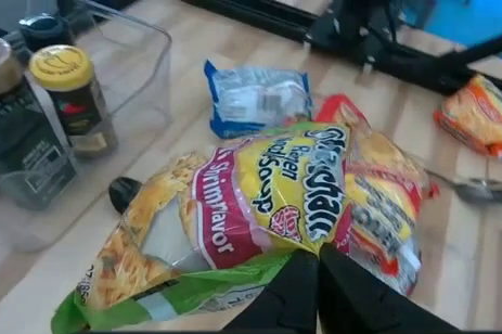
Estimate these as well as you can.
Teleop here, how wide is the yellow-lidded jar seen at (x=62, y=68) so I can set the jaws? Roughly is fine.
4 cm.
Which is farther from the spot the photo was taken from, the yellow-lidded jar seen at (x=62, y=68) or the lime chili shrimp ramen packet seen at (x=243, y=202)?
The yellow-lidded jar.
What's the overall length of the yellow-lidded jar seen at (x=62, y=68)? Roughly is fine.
11 cm.
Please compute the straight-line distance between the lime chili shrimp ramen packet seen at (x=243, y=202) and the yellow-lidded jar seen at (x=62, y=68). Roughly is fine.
28 cm.
